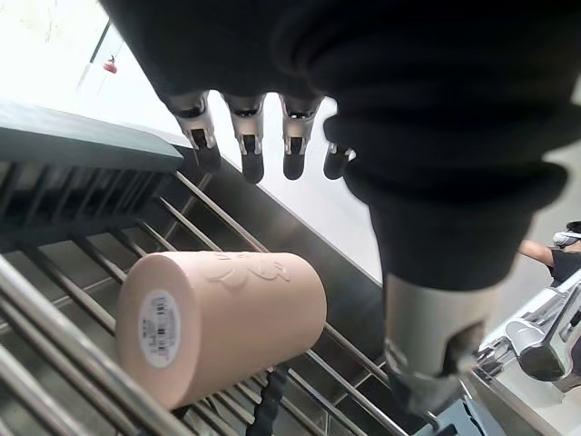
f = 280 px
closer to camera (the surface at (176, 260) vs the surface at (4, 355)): the surface at (4, 355)
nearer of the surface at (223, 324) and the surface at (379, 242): the surface at (379, 242)
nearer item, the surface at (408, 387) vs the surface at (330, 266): the surface at (408, 387)
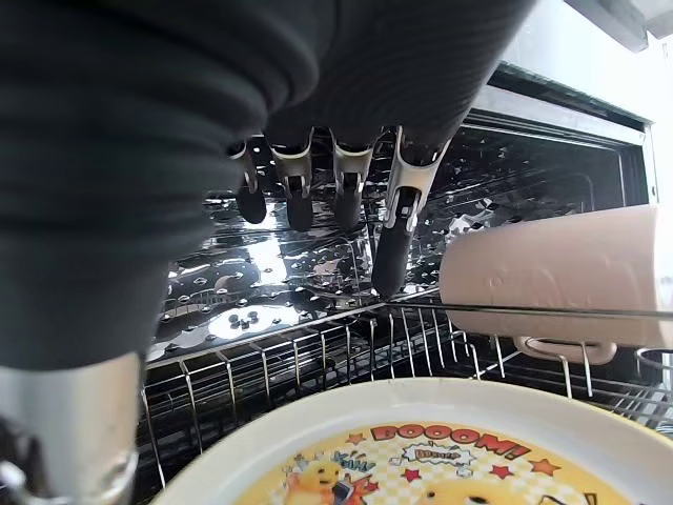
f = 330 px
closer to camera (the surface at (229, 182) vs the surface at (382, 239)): the surface at (229, 182)
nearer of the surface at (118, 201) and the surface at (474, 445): the surface at (118, 201)
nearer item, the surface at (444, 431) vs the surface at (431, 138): the surface at (431, 138)
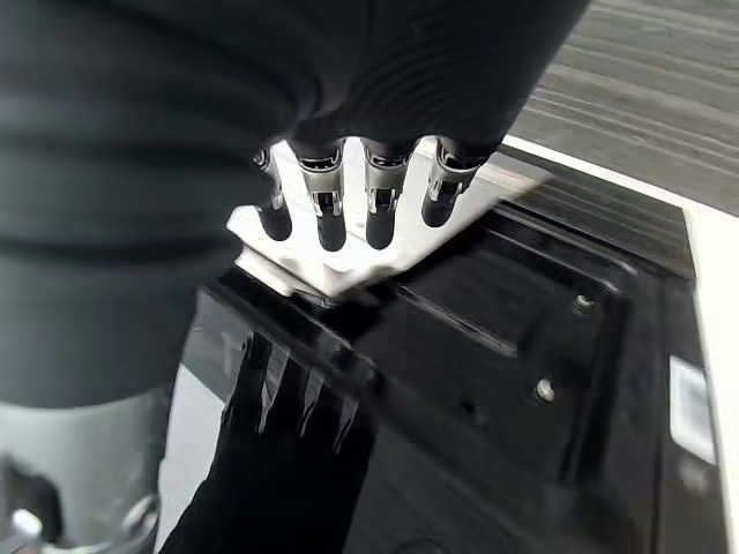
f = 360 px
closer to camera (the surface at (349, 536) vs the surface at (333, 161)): the surface at (349, 536)
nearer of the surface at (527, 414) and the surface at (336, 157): the surface at (336, 157)
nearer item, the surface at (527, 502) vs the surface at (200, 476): the surface at (527, 502)
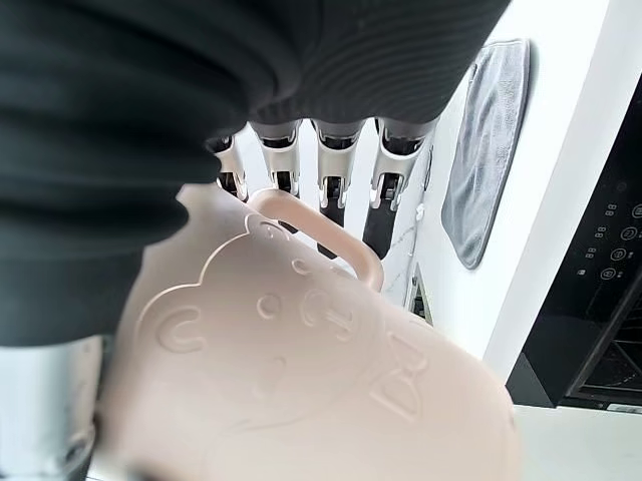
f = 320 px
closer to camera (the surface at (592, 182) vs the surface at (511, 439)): the surface at (511, 439)
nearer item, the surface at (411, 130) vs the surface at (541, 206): the surface at (411, 130)
